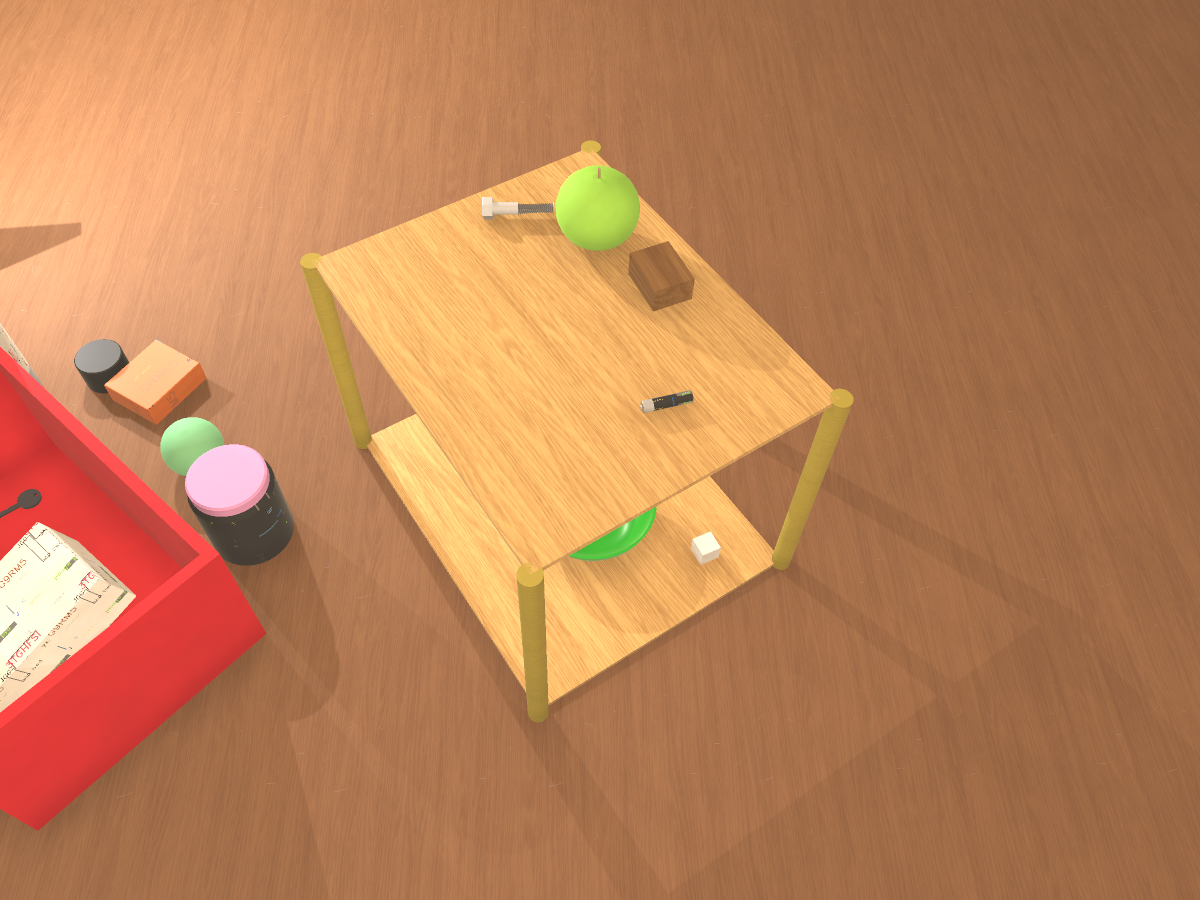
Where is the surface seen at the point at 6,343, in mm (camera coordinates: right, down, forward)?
(-662, -119, 1108)

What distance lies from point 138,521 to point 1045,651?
96.8 cm

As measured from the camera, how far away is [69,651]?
0.95 m

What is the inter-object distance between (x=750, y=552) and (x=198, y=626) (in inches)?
22.26

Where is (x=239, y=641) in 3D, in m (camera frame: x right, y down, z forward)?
(-0.360, 0.191, 0.992)

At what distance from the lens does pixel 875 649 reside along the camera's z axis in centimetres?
103.4

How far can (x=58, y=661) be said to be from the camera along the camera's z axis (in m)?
0.95

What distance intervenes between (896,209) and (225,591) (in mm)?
1035

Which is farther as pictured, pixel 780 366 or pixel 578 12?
pixel 578 12

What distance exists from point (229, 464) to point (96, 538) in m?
0.20

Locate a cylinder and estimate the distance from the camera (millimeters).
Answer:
(100, 363), 1169 millimeters

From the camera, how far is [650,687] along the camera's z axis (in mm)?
1003

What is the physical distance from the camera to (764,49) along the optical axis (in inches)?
64.36

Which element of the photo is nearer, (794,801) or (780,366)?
(780,366)

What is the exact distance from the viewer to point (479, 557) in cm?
107.6

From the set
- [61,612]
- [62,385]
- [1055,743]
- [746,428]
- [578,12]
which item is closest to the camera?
[746,428]

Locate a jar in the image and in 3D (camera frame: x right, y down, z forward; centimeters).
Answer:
[239, 504], at (-35.5, 5.4, 97.9)

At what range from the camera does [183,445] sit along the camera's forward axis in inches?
42.50

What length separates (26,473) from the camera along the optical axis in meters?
1.12
